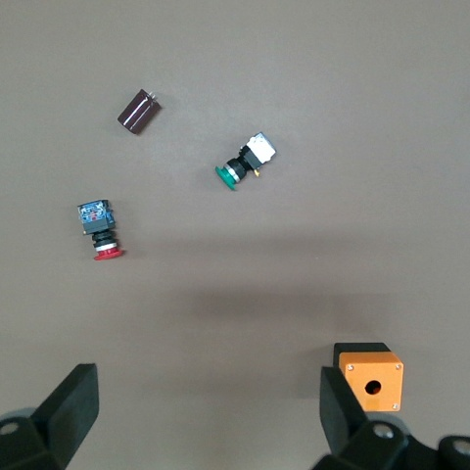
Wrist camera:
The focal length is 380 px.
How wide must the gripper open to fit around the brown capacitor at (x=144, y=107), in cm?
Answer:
3.1 cm
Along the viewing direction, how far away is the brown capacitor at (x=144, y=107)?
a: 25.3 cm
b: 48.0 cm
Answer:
b
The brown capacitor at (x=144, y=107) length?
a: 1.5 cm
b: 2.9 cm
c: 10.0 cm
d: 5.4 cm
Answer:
d
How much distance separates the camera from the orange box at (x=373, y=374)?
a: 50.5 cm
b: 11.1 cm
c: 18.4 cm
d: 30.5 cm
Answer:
a
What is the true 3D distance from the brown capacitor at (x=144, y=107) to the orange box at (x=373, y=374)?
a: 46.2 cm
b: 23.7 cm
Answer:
a
